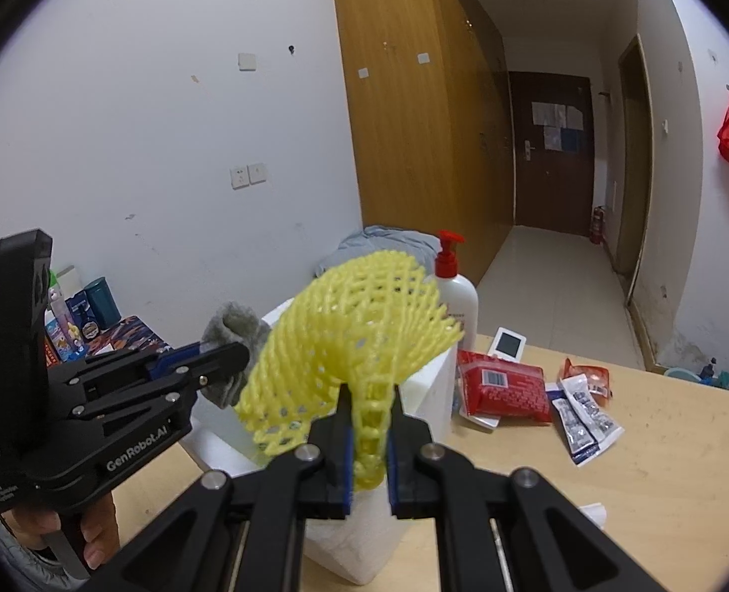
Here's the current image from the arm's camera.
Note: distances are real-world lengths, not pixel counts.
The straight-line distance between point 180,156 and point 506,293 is 2.122 metres.
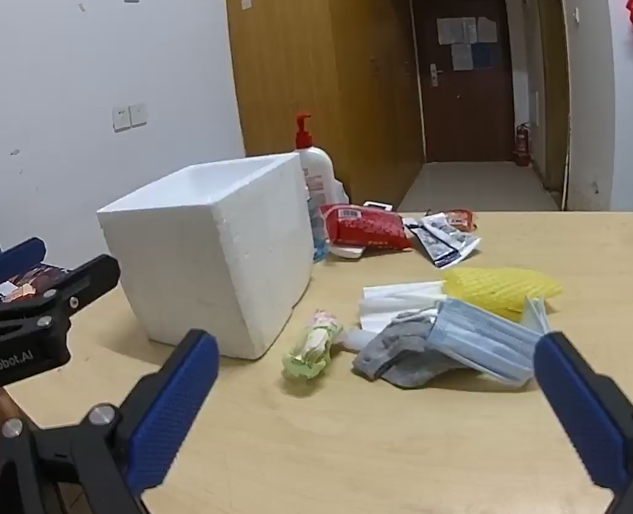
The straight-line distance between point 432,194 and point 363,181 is 1.195 metres.
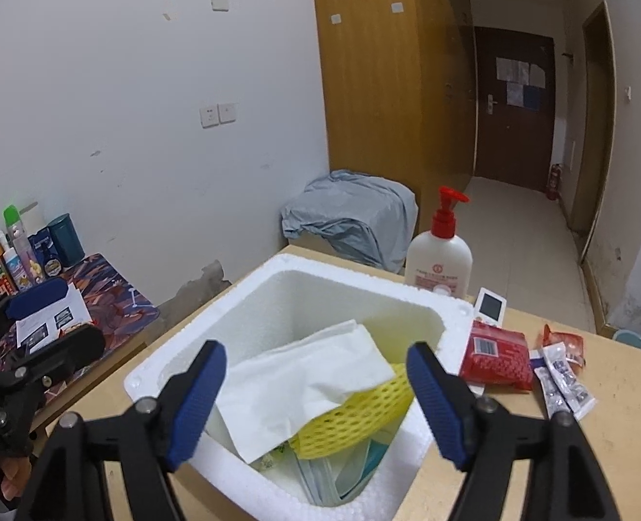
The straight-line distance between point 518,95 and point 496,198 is 1.410 metres.
